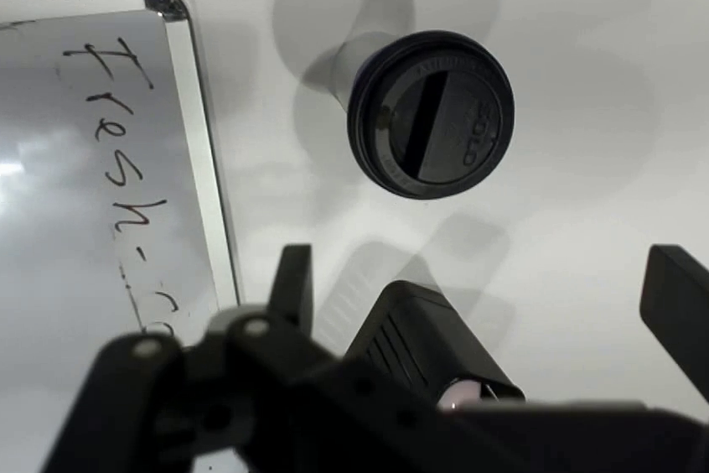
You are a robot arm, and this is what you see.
**Question:** check: width of the black lid at (432,111) < 200 millimetres?
**Answer:** yes

**Question:** From where this photo was taken, how far away is the black lid at (432,111)? Don't use digits.
**Answer:** two hundred sixty-nine millimetres

